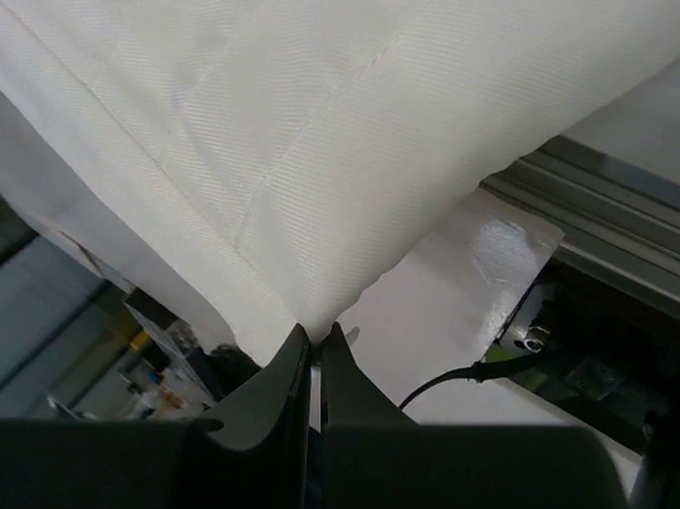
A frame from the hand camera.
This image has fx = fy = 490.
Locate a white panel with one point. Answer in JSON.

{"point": [492, 260]}

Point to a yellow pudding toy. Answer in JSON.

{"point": null}

